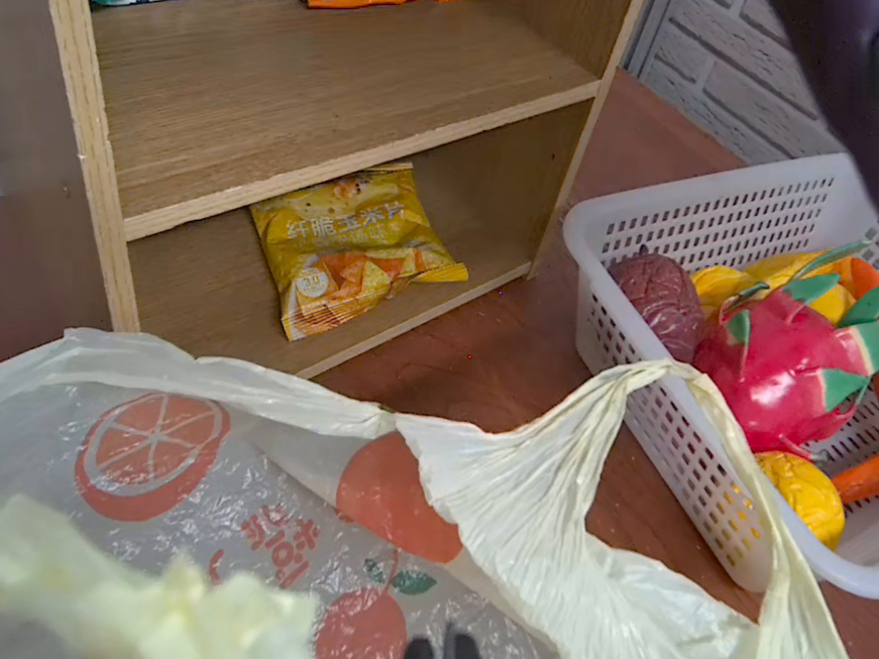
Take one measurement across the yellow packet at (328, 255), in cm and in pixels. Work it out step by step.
Real span ≈ 12.3 cm
Edge pixels: (272, 273), (430, 223)
Span in the image = √((430 - 272)² + (273 - 223)²) = 166 px
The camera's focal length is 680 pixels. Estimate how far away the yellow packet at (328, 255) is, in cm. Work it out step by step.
Distance = focal length · real span / span in the image = 680 · 12.3 / 166 = 50.4 cm
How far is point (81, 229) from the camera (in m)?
0.287
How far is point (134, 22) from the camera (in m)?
0.373
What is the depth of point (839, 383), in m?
0.420
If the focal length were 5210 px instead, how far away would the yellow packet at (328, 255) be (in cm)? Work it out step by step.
Distance = focal length · real span / span in the image = 5210 · 12.3 / 166 = 386.0 cm
